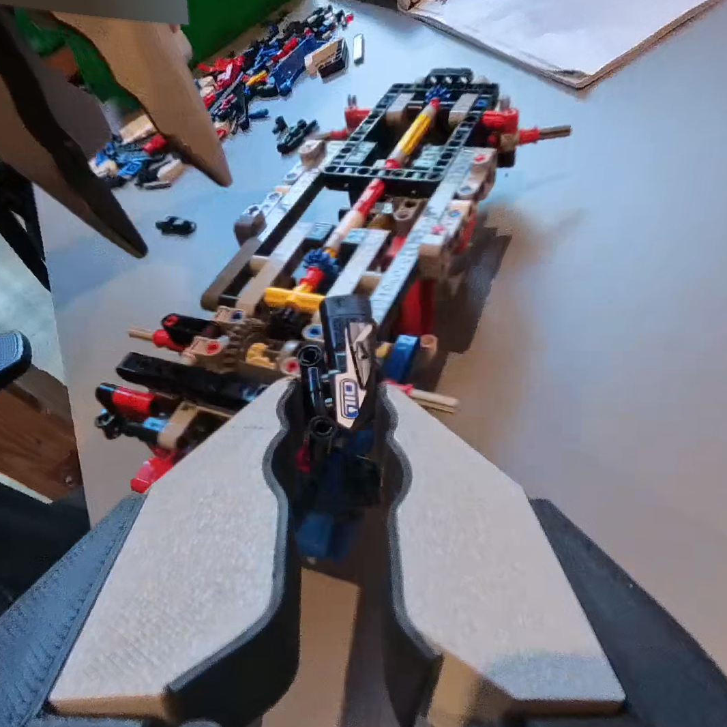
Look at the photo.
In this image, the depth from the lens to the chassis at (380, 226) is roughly 233mm.
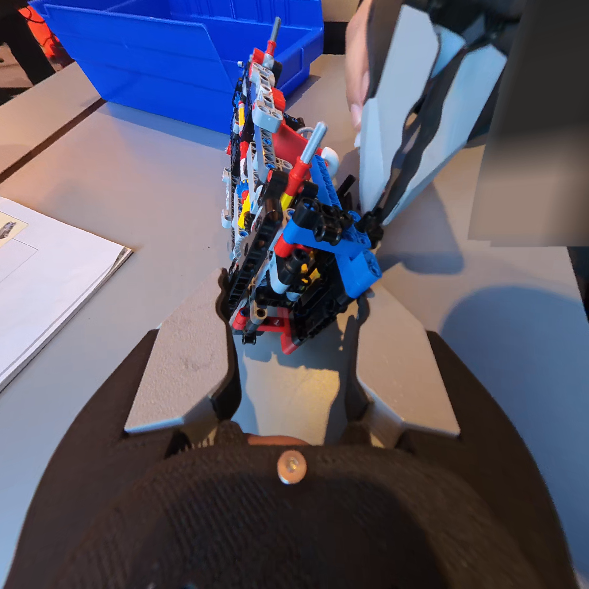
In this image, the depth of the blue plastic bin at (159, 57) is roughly 265mm.
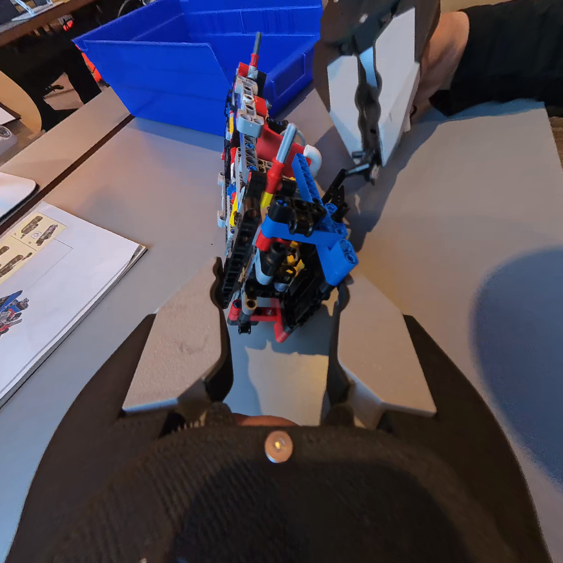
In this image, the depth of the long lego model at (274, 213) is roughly 90mm.
